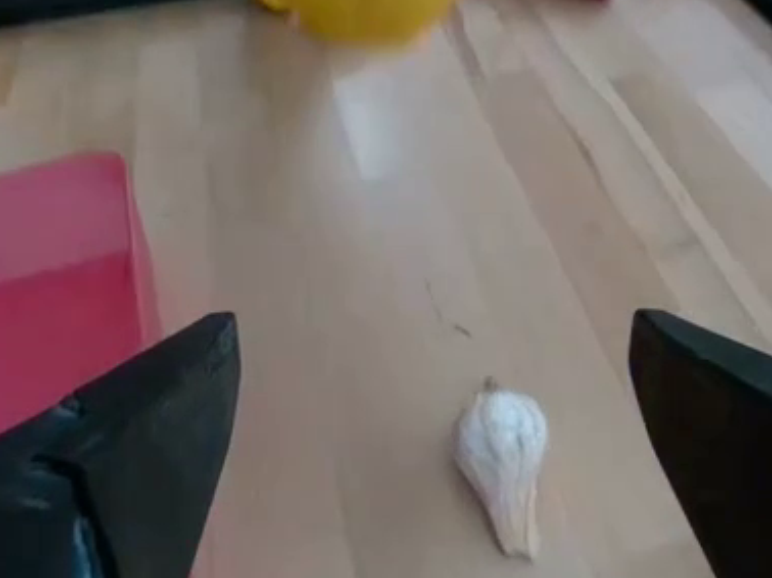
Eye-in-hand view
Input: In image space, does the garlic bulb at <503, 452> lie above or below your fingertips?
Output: below
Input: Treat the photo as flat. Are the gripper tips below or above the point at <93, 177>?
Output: below
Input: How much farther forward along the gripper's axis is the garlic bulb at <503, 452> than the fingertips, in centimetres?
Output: 12.4 cm
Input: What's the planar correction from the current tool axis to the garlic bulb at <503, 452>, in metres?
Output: 0.045 m to the right, then 0.118 m down
